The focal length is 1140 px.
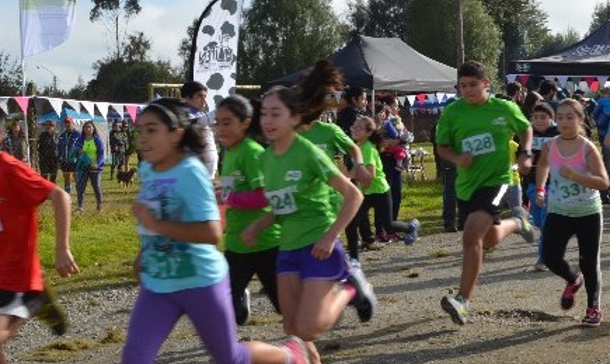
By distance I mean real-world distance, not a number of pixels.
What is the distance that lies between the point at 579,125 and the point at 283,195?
3.22 metres

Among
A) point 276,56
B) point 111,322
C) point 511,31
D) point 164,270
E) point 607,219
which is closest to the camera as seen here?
point 164,270

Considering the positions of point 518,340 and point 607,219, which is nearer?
point 518,340

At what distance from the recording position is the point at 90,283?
12031 millimetres

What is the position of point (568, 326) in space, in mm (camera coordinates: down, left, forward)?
(1089, -1976, 8445)

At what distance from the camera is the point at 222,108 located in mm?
6766

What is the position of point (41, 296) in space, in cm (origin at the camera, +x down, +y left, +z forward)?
(59, 136, 603)

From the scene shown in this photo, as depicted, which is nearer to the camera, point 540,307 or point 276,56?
point 540,307

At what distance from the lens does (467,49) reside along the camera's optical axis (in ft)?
209

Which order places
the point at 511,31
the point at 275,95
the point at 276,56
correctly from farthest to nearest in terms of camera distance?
1. the point at 511,31
2. the point at 276,56
3. the point at 275,95

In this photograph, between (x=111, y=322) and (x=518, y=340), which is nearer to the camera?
(x=518, y=340)

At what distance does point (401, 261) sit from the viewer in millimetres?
12805

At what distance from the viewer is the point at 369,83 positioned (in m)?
27.5

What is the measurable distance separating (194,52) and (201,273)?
48.7 feet

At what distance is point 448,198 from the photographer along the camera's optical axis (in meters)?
15.7

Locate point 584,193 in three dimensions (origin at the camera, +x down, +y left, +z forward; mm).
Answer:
(90, -2068, 8316)

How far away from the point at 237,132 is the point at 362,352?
1.98 metres

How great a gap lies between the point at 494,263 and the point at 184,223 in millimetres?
7588

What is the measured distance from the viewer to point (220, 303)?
5041 millimetres

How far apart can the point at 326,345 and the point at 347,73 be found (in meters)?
19.9

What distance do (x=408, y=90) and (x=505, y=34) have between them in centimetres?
5054

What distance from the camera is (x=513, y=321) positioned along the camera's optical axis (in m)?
8.75

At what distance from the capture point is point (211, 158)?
728 cm
